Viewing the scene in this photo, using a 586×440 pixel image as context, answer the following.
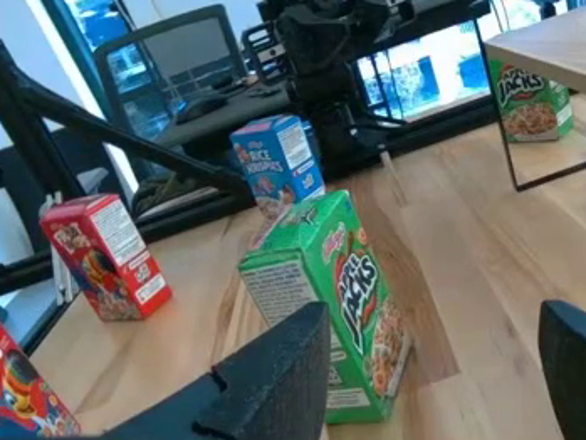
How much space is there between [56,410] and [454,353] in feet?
0.950

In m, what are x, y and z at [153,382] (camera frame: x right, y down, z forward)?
(-0.110, 0.131, 0.463)

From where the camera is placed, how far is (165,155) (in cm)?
75.0

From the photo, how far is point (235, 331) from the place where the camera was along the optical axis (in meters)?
0.482

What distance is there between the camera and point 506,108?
604mm

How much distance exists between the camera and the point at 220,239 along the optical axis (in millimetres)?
707

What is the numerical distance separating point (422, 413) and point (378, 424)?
0.089 feet

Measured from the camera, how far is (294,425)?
0.081 metres

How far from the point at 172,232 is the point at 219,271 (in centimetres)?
20.1

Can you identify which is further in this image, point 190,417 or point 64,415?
point 64,415

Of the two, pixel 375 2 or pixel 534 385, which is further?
pixel 375 2

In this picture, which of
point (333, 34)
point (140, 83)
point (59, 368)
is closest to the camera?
point (333, 34)

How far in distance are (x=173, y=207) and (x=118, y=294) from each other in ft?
0.966

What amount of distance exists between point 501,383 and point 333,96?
48.8 cm

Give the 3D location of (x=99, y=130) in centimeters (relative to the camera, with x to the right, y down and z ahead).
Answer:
(-23.9, -11.3, 74.0)

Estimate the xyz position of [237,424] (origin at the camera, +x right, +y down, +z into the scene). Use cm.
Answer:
(-0.6, 2.3, 6.3)

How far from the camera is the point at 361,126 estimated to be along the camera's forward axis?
748 mm

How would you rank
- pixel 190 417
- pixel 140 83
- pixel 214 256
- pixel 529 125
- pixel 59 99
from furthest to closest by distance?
pixel 140 83
pixel 59 99
pixel 214 256
pixel 529 125
pixel 190 417

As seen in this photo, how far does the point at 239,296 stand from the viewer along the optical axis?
1.781 feet

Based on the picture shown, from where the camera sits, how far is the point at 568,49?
0.330 m

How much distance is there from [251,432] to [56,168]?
2.512 feet

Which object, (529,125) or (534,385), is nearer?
(534,385)

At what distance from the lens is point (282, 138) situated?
578mm
